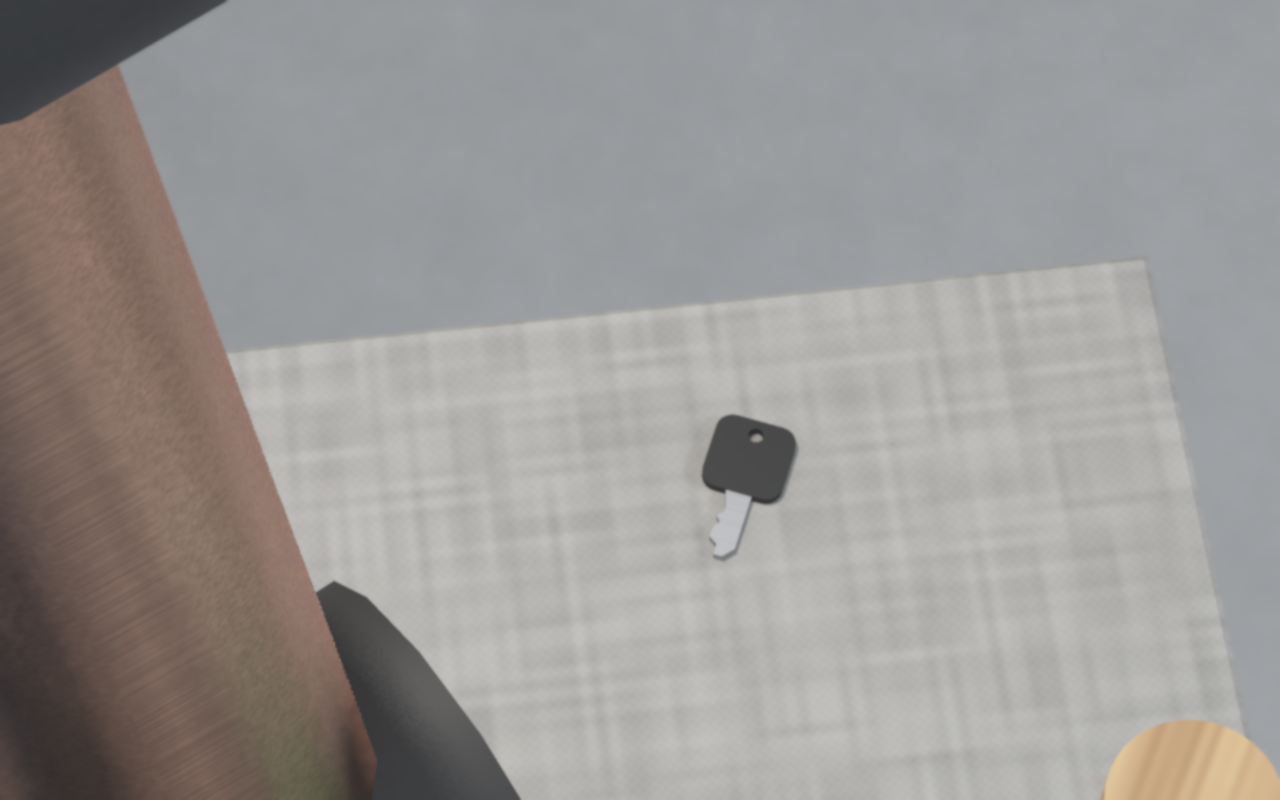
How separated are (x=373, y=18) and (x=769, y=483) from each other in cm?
111.5

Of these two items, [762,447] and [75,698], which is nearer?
[75,698]

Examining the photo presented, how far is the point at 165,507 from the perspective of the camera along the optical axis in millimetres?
655

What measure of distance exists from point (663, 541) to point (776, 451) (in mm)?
39

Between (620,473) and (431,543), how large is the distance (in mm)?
53

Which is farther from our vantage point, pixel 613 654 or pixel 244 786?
pixel 613 654

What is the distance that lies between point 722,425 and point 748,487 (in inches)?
0.76

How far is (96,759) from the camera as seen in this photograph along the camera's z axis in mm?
691

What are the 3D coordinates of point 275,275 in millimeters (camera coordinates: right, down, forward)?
(-194, -66, 1972)

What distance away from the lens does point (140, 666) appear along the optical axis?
0.675 m

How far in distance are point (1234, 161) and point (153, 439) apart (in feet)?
4.704

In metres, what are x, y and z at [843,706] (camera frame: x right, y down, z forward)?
(0.052, 0.078, 0.946)

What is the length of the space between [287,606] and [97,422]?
0.083 metres

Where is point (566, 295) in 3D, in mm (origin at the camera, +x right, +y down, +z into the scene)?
(-39, -55, 1970)

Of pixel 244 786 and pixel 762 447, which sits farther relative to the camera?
pixel 762 447

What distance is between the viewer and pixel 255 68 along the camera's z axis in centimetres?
203.1

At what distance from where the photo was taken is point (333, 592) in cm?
80.2

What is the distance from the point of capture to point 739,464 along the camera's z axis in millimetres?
973

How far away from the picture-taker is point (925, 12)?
2.054m

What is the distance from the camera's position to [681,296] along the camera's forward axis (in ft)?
6.464

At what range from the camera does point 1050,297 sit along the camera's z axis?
1001mm
